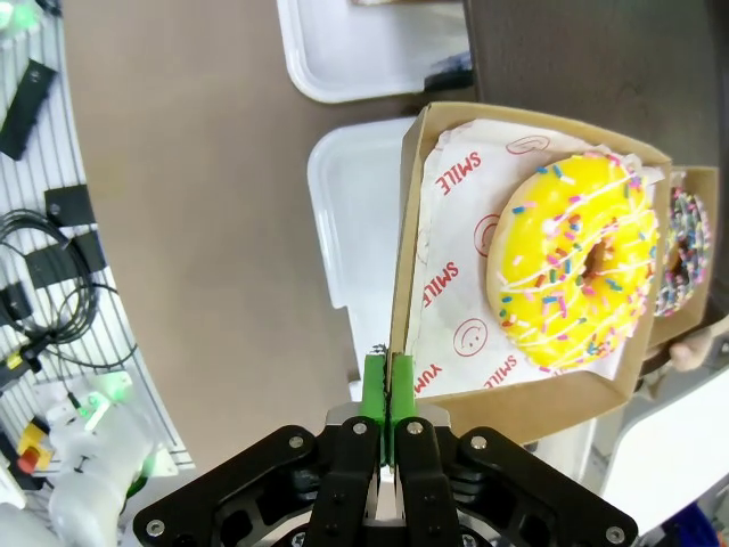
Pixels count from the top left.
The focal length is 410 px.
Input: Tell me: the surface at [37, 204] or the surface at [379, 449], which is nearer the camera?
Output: the surface at [379, 449]
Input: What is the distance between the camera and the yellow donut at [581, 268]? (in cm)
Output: about 14.5 cm
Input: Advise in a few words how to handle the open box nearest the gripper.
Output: Keep it level and grip gently.
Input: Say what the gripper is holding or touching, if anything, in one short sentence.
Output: The gripper's green fingertips are gripping the edge of an open cardboard box.
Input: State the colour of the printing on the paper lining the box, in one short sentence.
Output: The printing on the paper is red.
